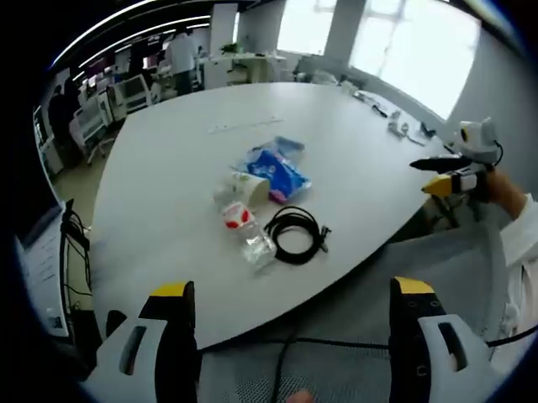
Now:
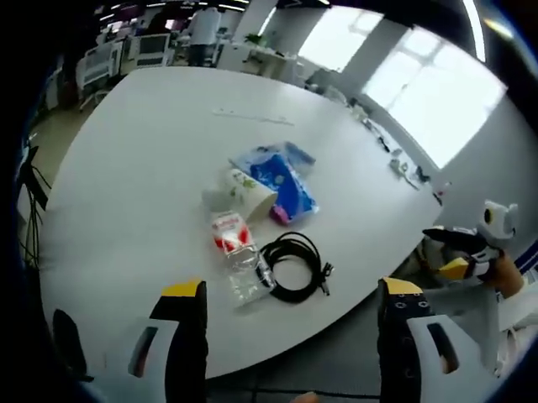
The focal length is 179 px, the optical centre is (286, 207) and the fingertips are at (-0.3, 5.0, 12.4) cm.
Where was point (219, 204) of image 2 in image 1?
[225, 199]
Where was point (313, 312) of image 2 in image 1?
[318, 270]
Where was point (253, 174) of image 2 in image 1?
[250, 170]
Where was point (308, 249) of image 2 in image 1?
[306, 218]
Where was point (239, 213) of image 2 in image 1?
[241, 201]
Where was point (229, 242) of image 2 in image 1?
[234, 223]
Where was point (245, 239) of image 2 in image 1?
[246, 219]
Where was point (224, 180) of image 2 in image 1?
[226, 181]
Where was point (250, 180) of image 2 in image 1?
[245, 175]
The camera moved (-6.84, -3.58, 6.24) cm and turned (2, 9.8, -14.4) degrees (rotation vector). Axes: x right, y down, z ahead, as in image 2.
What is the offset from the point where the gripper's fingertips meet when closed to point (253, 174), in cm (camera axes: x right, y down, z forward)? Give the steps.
Same point in image 1: (250, 170)
Lens distortion: small
Without the rotation = (250, 170) rotated by (-2, -9.8, 14.4) degrees = (228, 163)
Parallax in x = 228 - 253 = -25 px
Pixels from centre = 228 - 286 = -58 px
Depth = (focal length · move right - pixels from centre · move ahead) / parallax = (179 · (-6.84) - (-58) · 6.24) / (-25) = (-1224.36 - (-361.92)) / (-25) = -862.44 / (-25) = 34.5 cm
Right of the camera ≈ -6.5 cm
Down from the camera ≈ -6.5 cm
Offset = (right, down, depth) - fingertips = (-6.5, -6.5, 34.5) - (-0.3, 5.0, 12.4) = (-6.2, -11.5, 22.1) cm
Would closing now pinch that exact spot? no
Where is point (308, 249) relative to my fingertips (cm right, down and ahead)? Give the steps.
Same point in image 1: (306, 218)
Lens distortion: small
Without the rotation = (306, 218) rotated by (-2, -9.8, 14.4) degrees = (271, 225)
Parallax in x = 271 - 308 = -37 px
Pixels from centre = 271 - 286 = -15 px
Depth = (focal length · move right - pixels from centre · move ahead) / parallax = (179 · (-6.84) - (-15) · 6.24) / (-37) = (-1224.36 - (-93.6)) / (-37) = -1130.76 / (-37) = 30.6 cm
Right of the camera ≈ 3.9 cm
Down from the camera ≈ 7.4 cm
Offset = (right, down, depth) - fingertips = (3.9, 7.4, 30.6) - (-0.3, 5.0, 12.4) = (4.2, 2.4, 18.2) cm
Would closing now pinch that exact spot? no
